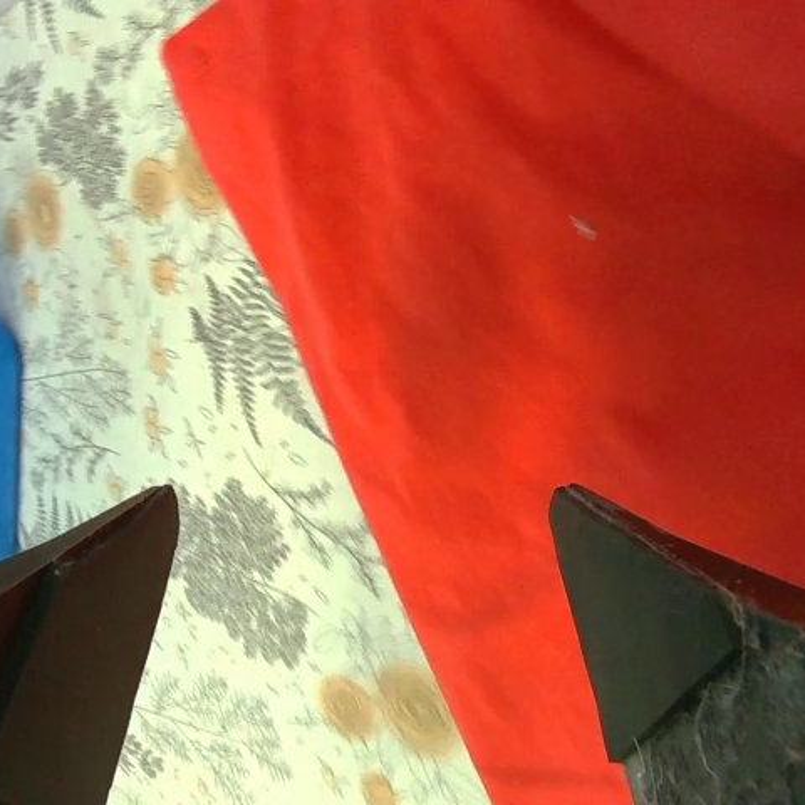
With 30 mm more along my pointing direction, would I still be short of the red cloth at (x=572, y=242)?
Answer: yes
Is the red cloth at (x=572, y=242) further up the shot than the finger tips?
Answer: yes
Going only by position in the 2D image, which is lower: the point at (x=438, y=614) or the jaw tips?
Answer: the point at (x=438, y=614)
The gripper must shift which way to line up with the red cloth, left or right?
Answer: right
